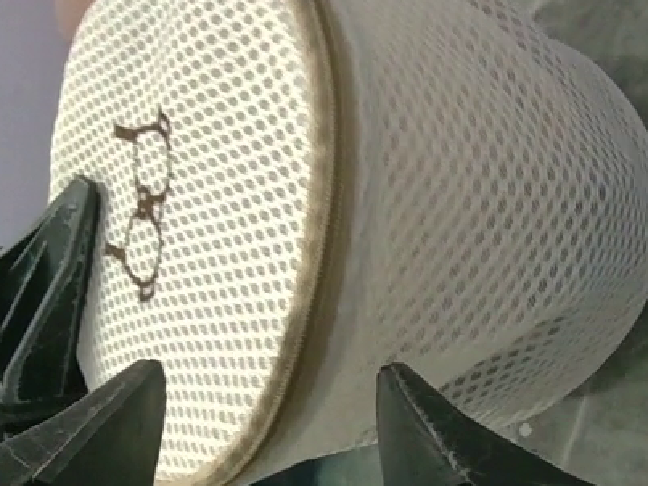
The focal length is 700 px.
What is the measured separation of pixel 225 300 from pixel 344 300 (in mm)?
33

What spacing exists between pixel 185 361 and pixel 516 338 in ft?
0.289

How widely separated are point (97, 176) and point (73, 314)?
4.8 cm

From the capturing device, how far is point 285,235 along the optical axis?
15.1cm

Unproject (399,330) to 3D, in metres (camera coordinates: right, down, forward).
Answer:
(0.017, 0.021, 0.163)

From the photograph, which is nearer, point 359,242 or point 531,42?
point 359,242

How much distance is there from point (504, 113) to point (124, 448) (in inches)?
4.68

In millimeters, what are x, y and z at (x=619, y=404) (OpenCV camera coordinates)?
(106, 58, 251)

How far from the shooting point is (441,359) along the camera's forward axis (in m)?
0.176

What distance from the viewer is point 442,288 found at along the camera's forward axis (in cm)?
16.6

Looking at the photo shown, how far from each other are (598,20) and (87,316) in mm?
225

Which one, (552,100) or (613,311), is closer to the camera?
(552,100)

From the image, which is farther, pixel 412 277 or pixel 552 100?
pixel 552 100

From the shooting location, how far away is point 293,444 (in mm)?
168

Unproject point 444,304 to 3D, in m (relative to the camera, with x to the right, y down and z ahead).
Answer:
(0.029, 0.015, 0.167)

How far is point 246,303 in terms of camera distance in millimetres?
161

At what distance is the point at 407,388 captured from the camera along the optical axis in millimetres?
119

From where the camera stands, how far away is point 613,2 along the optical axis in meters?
0.277

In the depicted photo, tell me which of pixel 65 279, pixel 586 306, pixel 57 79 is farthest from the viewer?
pixel 57 79

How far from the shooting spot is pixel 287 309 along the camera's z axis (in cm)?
14.9

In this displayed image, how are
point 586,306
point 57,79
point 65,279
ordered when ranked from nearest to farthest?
point 586,306 < point 65,279 < point 57,79

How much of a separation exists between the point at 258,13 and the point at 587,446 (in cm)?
20.1

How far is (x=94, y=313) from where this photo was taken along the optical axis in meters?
0.230
